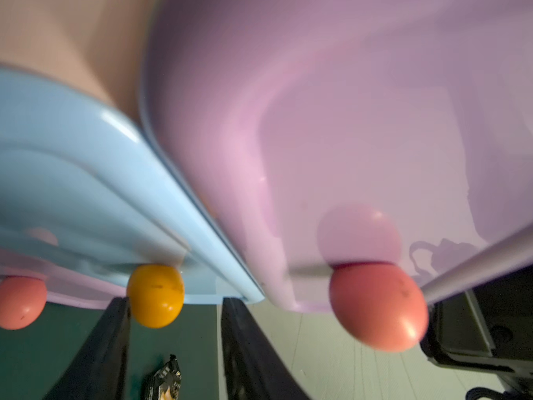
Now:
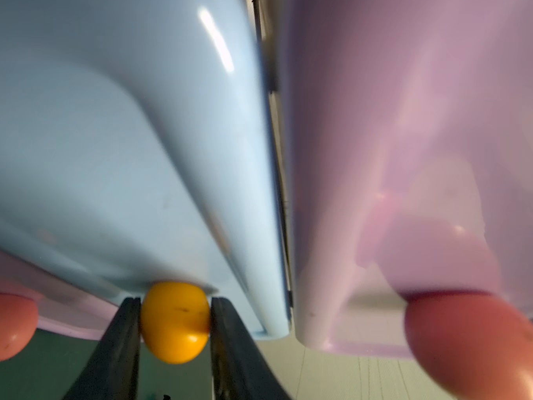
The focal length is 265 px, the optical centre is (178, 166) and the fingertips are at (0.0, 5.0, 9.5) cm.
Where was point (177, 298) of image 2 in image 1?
[153, 278]
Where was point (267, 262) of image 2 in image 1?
[216, 251]
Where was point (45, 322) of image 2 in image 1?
[55, 297]
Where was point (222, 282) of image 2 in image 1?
[193, 265]
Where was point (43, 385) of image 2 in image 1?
[59, 353]
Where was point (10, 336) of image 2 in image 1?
[24, 308]
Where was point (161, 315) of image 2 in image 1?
[141, 292]
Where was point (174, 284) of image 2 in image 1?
[152, 268]
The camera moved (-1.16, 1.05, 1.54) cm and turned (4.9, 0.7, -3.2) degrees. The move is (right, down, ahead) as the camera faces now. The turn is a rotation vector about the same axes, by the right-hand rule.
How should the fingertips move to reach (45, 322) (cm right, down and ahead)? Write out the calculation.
Match in image 1: (55, 297)
Lens distortion: small
With the camera's turn undone = (55, 297) rotated by (-4.9, -0.7, 3.2) degrees = (37, 320)
Shift in x = 37 - 45 = -8 px, too small to triangulate
Depth by eye ≈ 14.2 cm
Right of the camera ≈ -7.2 cm
Down from the camera ≈ 7.9 cm
From the fingertips = (right, down, depth) - fingertips = (-7.2, 7.9, 14.2) - (0.0, 5.0, 9.5) = (-7.2, 2.9, 4.7) cm
If I closed now, would that point be between the fingertips? no
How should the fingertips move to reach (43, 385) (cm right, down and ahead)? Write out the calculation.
Match in image 1: (59, 353)
Lens distortion: small
With the camera's turn undone = (59, 353) rotated by (-4.9, -0.7, 3.2) degrees = (35, 383)
Shift in x = 35 - 43 = -8 px, too small to triangulate
Depth by eye ≈ 15.5 cm
Right of the camera ≈ -8.0 cm
Down from the camera ≈ 12.1 cm
From the fingertips = (right, down, depth) - fingertips = (-8.0, 12.1, 15.5) - (0.0, 5.0, 9.5) = (-8.0, 7.1, 6.0) cm
If I closed now, would that point be between the fingertips? no
